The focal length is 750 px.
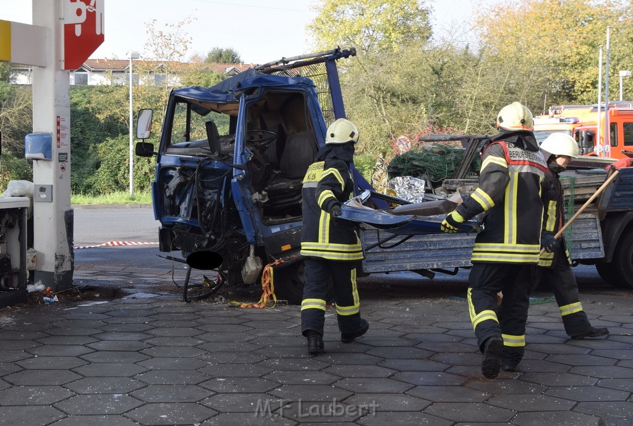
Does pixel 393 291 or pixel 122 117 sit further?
pixel 122 117

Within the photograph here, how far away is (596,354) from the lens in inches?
214

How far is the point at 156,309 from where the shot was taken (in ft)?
23.3

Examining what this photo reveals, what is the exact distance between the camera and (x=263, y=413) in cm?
406

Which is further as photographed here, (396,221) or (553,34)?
(553,34)

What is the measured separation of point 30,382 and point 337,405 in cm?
193

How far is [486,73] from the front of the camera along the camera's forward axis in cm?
2555

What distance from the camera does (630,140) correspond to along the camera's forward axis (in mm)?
21266

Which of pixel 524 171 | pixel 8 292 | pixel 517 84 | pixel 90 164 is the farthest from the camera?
pixel 90 164

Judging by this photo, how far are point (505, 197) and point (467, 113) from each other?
69.4ft

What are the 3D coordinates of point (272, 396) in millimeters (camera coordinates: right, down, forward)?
(-258, 1069, 4367)

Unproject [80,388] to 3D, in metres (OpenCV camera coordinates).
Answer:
(-1.42, 1.05, 4.50)

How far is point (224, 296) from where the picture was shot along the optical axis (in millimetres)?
7953

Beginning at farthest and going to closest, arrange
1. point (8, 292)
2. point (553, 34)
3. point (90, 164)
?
point (553, 34), point (90, 164), point (8, 292)

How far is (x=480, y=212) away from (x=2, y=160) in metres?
23.7

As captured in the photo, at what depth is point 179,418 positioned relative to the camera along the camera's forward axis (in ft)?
13.0

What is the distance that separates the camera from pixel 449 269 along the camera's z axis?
27.5 feet

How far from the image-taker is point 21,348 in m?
5.48

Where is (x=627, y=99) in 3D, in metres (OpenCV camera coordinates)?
(15.74, -5.77, 37.84)

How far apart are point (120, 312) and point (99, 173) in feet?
79.1

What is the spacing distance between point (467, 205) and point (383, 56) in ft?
78.2

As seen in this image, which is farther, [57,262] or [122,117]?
[122,117]

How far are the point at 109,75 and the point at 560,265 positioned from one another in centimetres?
2971
